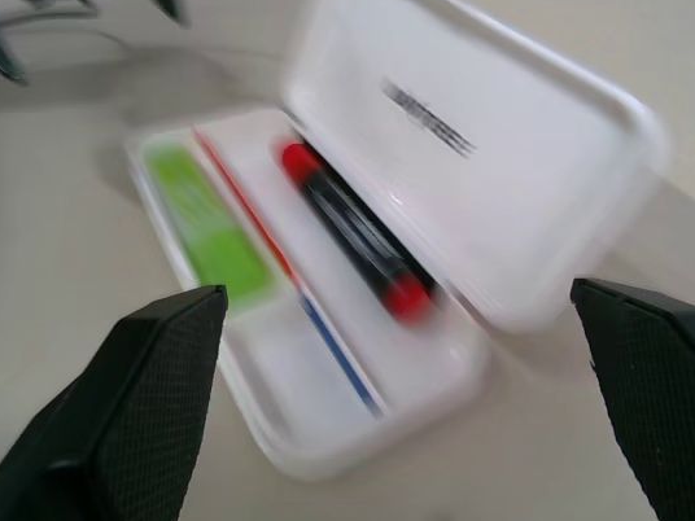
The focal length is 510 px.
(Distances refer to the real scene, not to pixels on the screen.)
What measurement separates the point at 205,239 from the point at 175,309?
151 mm

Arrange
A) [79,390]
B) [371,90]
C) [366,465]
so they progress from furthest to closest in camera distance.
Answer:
[371,90]
[366,465]
[79,390]

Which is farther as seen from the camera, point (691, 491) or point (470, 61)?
point (470, 61)

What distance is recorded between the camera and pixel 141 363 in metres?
0.066

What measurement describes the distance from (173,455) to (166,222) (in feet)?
0.577

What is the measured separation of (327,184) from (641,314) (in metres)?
0.181

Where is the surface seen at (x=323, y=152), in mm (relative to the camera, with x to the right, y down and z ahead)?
(-12, -54, 257)

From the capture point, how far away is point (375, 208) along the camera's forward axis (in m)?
0.233

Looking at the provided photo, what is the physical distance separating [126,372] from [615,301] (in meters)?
0.077

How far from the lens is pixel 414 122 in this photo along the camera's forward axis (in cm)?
21.8

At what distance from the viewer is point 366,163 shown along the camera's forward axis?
241 millimetres

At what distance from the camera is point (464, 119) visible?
19.9cm

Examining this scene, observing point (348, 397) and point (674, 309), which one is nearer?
point (674, 309)

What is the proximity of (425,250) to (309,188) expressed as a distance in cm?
6.8

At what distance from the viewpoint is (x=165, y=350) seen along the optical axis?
0.072 m

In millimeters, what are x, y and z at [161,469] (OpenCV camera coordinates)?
(-25, 29, 70)

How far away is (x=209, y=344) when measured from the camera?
0.306ft

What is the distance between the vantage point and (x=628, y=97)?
0.154m

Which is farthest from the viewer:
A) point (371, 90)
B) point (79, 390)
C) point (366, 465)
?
point (371, 90)

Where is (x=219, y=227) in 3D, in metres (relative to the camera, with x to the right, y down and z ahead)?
(-0.058, -0.015, 0.232)

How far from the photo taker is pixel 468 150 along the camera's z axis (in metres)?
0.198

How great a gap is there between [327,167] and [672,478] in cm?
20.3
